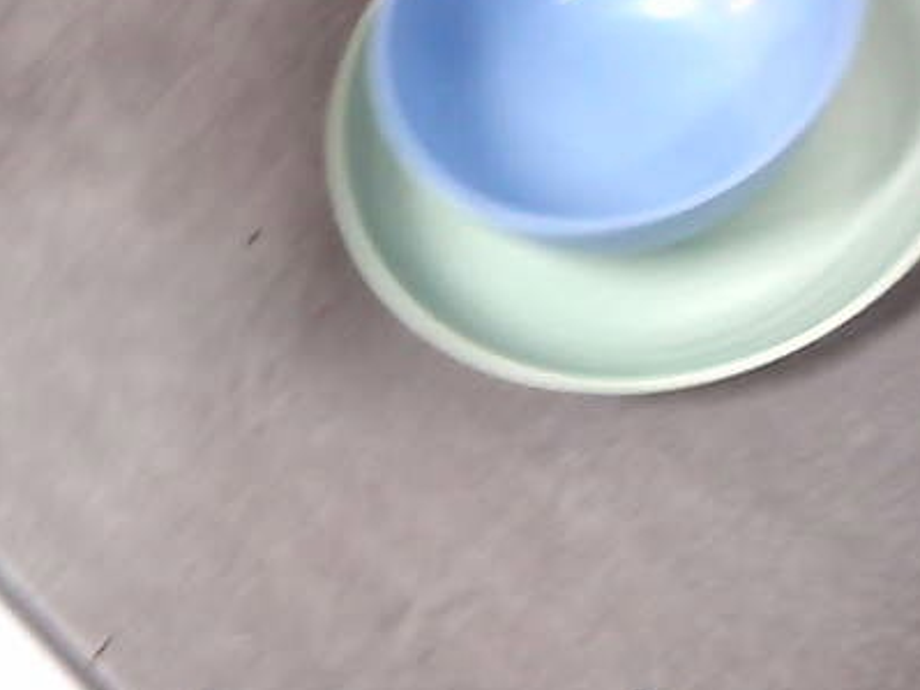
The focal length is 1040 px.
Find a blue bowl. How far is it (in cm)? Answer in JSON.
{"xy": [596, 86], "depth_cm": 34.9}
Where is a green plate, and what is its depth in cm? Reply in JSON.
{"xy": [533, 312], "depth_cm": 33.7}
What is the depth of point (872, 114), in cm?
31.9
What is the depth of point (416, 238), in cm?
35.8
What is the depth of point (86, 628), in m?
0.353
